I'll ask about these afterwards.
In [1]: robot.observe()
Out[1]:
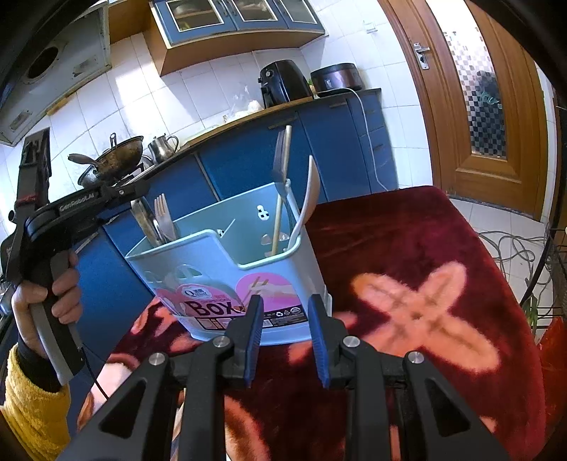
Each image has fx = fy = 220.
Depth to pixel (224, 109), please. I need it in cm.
approximately 106.6 centimetres
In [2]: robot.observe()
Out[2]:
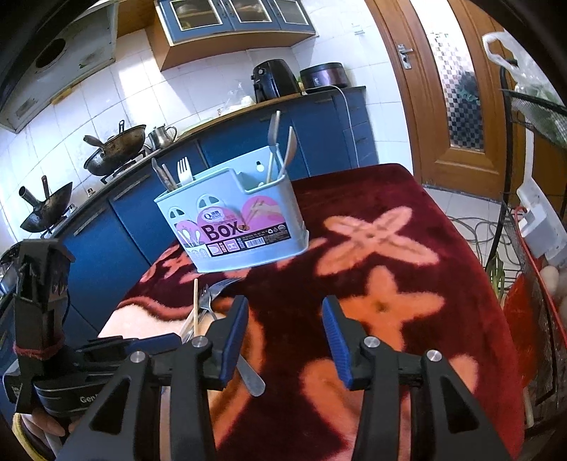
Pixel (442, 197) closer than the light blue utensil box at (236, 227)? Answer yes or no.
no
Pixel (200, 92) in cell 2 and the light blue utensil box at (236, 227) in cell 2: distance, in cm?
approximately 126.7 centimetres
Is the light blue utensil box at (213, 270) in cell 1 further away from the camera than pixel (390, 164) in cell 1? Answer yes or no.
no
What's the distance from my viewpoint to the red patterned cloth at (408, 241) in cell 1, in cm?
approximately 25.6 centimetres
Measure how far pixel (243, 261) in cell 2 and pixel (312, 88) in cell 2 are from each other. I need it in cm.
approximately 139.9 centimetres
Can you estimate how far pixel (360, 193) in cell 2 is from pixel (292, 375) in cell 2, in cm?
approximately 32.7 centimetres
